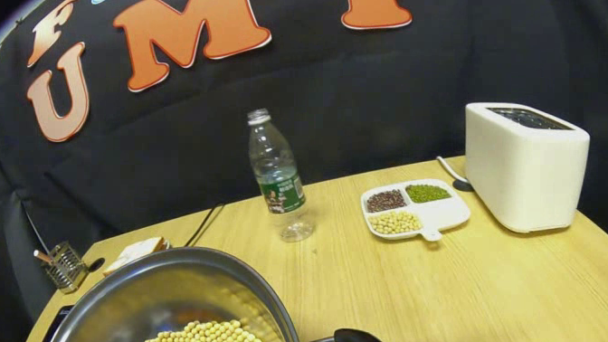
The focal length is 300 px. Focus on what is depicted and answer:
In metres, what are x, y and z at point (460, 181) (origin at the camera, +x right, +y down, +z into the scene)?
(0.288, 0.010, 0.490)

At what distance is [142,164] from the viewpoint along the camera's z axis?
70.3 cm

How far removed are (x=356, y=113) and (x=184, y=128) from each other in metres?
0.414

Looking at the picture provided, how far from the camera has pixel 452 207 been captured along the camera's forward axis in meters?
0.400

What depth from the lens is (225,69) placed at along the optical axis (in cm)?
62.3

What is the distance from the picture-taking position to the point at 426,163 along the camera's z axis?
630 mm

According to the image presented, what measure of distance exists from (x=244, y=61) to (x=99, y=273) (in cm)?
63.1

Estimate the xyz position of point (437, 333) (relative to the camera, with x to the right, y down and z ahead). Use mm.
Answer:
(129, 174, 219)

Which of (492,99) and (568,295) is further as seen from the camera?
(492,99)

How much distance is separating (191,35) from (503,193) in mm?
710

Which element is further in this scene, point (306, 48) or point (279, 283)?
point (306, 48)

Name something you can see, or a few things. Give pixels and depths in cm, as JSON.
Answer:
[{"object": "pot", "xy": [156, 293], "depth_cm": 21.8}, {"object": "white toaster", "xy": [526, 166], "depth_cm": 27.4}, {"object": "round wooden table", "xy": [527, 311], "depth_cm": 19.9}]

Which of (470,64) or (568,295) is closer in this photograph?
(568,295)

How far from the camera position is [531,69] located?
0.575 meters

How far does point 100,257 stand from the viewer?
1.946 feet

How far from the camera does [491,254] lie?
0.300 meters

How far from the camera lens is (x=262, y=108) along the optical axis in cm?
66.9

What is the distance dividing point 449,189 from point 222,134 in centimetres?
52.0
